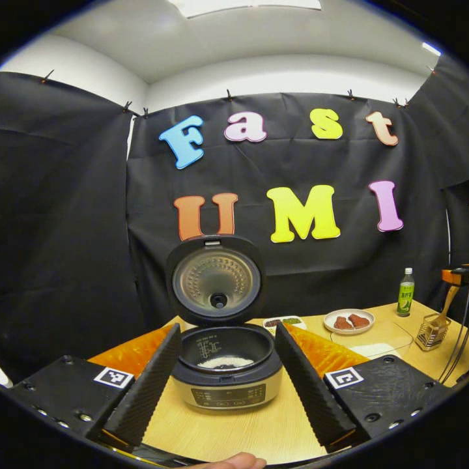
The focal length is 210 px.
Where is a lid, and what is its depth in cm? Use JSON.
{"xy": [215, 279], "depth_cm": 43.8}
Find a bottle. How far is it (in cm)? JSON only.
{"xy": [406, 285], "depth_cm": 51.5}
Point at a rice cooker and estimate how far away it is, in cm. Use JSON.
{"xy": [227, 373], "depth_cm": 26.3}
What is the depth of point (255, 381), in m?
0.244
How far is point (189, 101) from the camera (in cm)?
109.0
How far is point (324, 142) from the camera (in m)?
0.905
